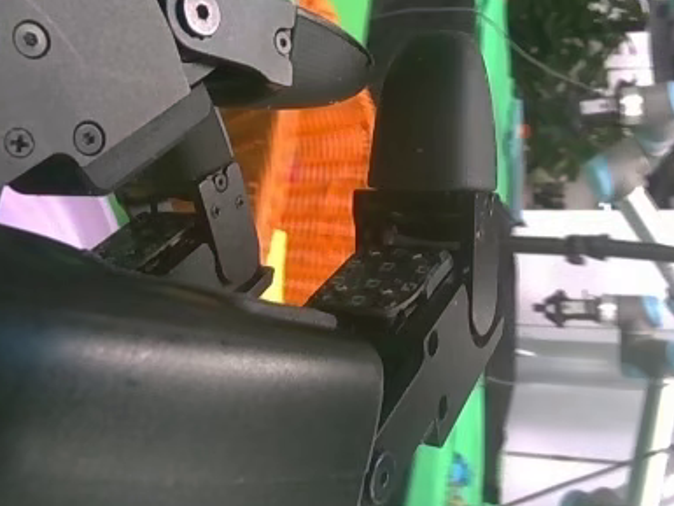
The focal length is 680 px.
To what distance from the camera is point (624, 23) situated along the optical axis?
425.7 centimetres

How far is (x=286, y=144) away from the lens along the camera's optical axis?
36.2cm

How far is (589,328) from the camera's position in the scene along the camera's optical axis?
5.140 ft

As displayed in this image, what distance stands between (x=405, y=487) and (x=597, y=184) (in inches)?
42.87

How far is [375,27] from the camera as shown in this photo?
116.8 cm

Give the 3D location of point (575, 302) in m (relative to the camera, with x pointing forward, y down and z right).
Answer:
(1.539, 0.112, 0.547)

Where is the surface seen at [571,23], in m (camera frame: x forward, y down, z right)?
(4.298, -1.522, 1.557)

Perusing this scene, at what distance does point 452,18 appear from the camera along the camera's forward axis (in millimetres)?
1131

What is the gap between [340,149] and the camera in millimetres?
551

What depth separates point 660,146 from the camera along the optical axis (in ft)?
4.595

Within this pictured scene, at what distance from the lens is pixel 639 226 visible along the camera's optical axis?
166.6cm

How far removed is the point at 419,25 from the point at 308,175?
0.702 metres

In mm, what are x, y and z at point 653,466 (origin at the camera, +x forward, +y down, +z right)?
(1361, 431, 640)

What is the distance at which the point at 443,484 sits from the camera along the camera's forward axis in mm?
915
